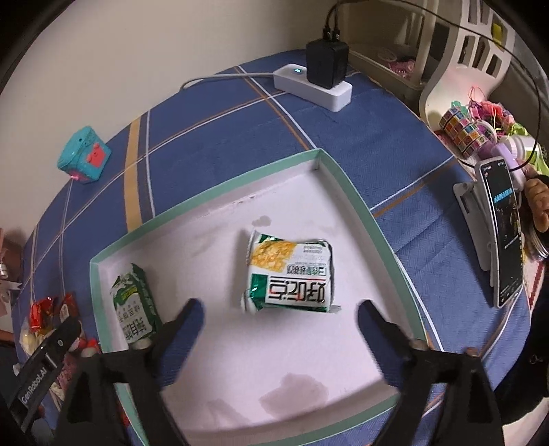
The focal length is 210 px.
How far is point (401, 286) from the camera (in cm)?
13.9
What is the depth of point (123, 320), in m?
0.15
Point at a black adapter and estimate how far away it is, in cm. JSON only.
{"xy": [318, 79], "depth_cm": 20.5}
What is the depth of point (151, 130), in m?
0.27
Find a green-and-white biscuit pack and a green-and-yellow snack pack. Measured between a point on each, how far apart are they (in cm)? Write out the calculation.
Green-and-white biscuit pack: at (132, 305), depth ~ 15.3 cm
Green-and-yellow snack pack: at (292, 274), depth ~ 14.7 cm
Gap across the image ~ 14.8 cm
Depth gap = 15.3 - 14.7 = 0.6 cm
Total distance = sqrt(gap across the image**2 + depth gap**2) = sqrt(14.8**2 + 0.6**2) = 14.8 cm
